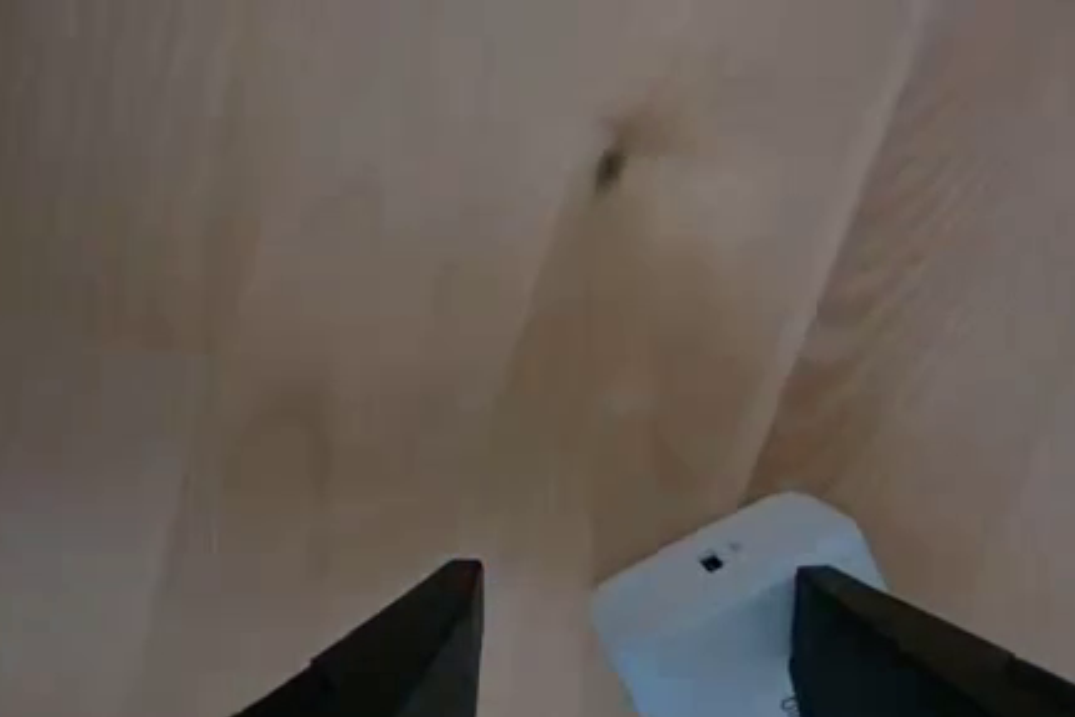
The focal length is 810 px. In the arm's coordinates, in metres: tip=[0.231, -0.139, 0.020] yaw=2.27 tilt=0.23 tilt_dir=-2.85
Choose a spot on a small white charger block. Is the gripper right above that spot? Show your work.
Small white charger block: at (701, 683)
Going straight down, the gripper lands at: (585, 532)
Error right in the picture ≈ 0.011 m
Error up in the picture ≈ -0.012 m
Picture right, in the arm's axes = (cos(yaw), sin(yaw)) = (cos(2.27), sin(2.27)) = (-0.644, 0.765)
Picture up, in the arm's axes = (-sin(yaw), cos(yaw)) = (-0.765, -0.644)
Move = error right × picture right + error up × picture up = 0.011 × (-0.644, 0.765) + (-0.012) × (-0.765, -0.644) = (0.002, 0.016) m
Target = tip + move = (0.231, -0.139) + (0.002, 0.016) = (0.233, -0.123) m
Distance to move = √(0.002² + 0.016²) = 0.016 m
Lined up (within 0.02 m)? 0.016 < 0.02, so yes
